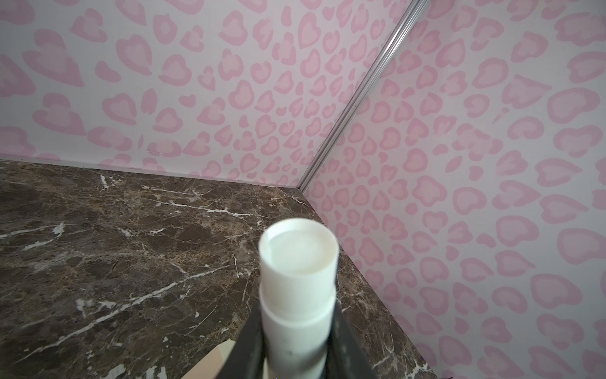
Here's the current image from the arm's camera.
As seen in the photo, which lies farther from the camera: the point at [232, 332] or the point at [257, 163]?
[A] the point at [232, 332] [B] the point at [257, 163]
[B] the point at [257, 163]

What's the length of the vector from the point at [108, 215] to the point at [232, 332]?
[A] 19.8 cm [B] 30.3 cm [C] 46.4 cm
[B] 30.3 cm

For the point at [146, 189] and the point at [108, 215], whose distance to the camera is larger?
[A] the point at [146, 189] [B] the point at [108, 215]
[A] the point at [146, 189]

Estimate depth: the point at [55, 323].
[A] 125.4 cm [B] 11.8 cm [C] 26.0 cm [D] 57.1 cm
[C] 26.0 cm

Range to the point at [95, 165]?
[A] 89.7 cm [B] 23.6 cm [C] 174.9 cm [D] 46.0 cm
[D] 46.0 cm

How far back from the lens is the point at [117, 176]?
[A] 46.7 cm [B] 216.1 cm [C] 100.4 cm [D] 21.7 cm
[A] 46.7 cm

